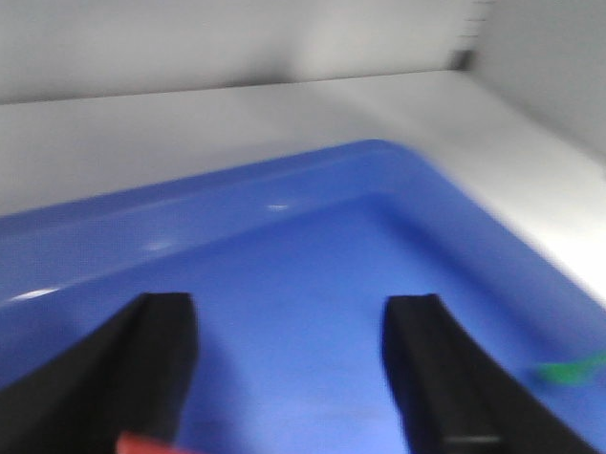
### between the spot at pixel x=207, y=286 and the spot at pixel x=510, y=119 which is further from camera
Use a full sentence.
Of the spot at pixel x=207, y=286 and the spot at pixel x=510, y=119, the more remote from the camera is the spot at pixel x=510, y=119.

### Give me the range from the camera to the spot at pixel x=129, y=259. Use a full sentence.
Looking through the camera, the spot at pixel x=129, y=259 is about 233 millimeters away.

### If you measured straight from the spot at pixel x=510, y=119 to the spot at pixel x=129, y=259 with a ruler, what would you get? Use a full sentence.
A straight line from the spot at pixel x=510, y=119 to the spot at pixel x=129, y=259 would be 439 millimeters long.

